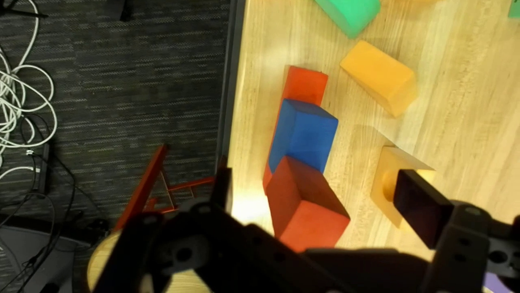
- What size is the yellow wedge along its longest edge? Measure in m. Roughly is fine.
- 0.10 m
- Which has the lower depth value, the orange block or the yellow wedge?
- the orange block
